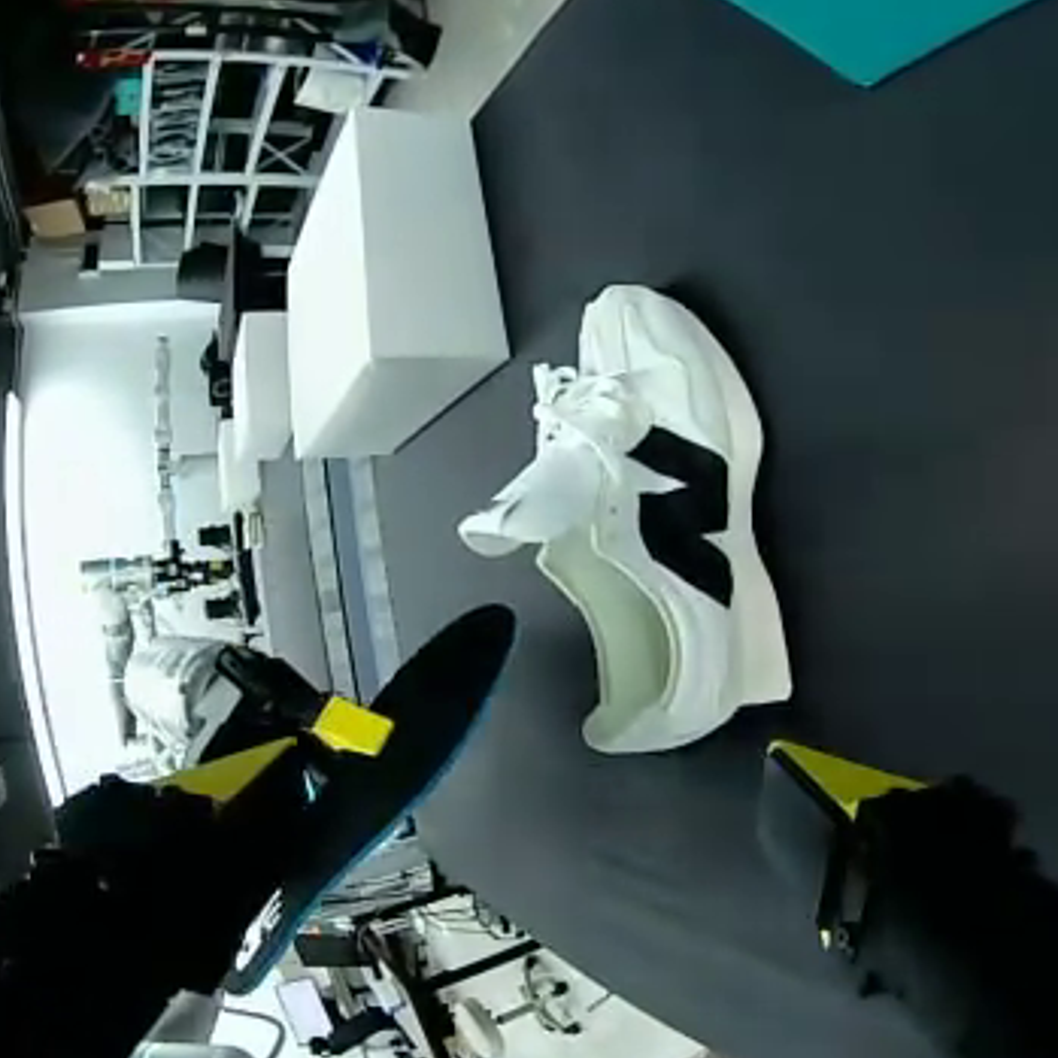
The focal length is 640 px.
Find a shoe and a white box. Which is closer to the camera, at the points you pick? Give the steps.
Shoe: at (635, 489), depth ≈ 34.0 cm
White box: at (392, 277), depth ≈ 53.8 cm
Depths: 34.0 < 53.8
Closer to the camera: shoe
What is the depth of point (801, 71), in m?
0.285
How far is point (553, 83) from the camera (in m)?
0.490
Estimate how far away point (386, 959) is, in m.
1.674
